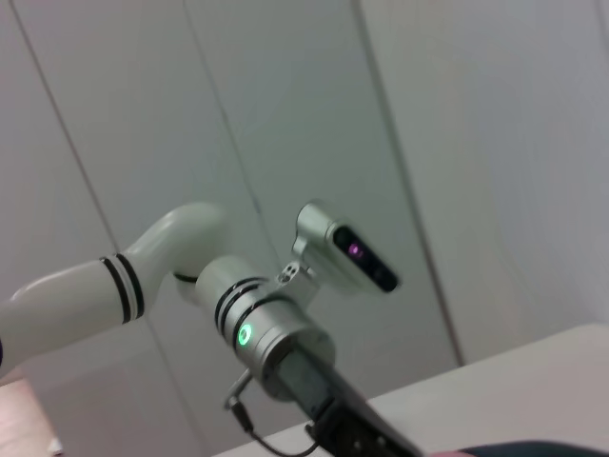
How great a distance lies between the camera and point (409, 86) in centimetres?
114.5

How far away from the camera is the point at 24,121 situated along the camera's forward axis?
136.2 centimetres

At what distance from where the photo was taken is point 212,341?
1509 mm

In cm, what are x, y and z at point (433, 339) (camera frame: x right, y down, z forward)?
(32.5, 29.0, 153.5)

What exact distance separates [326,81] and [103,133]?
547 mm

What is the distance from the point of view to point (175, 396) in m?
1.537

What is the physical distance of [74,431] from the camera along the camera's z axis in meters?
1.544

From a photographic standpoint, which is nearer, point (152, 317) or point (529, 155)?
point (529, 155)

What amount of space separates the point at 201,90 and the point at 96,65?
0.797ft

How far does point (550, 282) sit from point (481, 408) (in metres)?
0.269

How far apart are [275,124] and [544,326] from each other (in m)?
0.772

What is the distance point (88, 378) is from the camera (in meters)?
1.512

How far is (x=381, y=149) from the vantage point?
142.2 cm

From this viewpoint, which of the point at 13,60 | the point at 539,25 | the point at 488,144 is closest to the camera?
the point at 539,25

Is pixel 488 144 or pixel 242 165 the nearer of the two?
pixel 488 144

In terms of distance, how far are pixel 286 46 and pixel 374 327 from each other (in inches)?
29.15

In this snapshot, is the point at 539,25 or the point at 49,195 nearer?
the point at 539,25

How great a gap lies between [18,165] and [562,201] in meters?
1.203

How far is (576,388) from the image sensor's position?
688 mm

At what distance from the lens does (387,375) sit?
1549mm

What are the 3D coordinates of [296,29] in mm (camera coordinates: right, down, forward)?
(-34, -469, 1350)

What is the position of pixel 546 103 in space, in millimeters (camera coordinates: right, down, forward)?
(294, -159, 727)

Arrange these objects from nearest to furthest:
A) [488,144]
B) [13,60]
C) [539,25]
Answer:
[539,25], [488,144], [13,60]
